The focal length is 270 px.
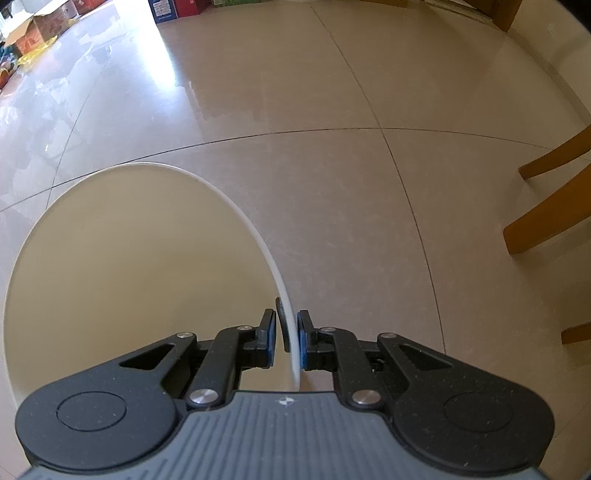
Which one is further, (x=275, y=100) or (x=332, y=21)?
(x=332, y=21)

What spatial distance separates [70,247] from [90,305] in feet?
0.174

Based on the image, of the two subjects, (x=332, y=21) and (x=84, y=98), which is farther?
(x=332, y=21)

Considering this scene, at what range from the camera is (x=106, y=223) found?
7.03 inches

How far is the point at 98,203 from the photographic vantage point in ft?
0.548

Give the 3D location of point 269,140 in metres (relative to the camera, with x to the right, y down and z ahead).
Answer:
(-0.033, -0.228, 0.516)

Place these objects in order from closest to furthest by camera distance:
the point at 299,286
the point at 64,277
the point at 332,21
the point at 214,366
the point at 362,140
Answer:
the point at 214,366 → the point at 64,277 → the point at 299,286 → the point at 362,140 → the point at 332,21

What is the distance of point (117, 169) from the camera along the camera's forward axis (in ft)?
0.512

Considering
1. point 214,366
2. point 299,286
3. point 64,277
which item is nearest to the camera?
point 214,366

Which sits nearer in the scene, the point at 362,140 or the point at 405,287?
the point at 405,287

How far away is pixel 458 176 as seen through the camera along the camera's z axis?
19.92 inches

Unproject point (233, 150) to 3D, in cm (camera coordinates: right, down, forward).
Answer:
(-10.4, -20.4, 50.8)

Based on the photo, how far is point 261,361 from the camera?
92 mm

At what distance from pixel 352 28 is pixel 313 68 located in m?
0.343

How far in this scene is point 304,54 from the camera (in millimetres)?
613

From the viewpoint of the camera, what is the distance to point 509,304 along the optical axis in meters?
0.430

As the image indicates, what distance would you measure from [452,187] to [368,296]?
0.308m

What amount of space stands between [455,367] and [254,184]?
0.467 metres

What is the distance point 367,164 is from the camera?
1.657 feet

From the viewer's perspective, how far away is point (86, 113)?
0.558m

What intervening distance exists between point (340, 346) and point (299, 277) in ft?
1.170

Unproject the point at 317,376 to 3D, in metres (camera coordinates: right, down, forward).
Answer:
(0.043, 0.170, 0.361)
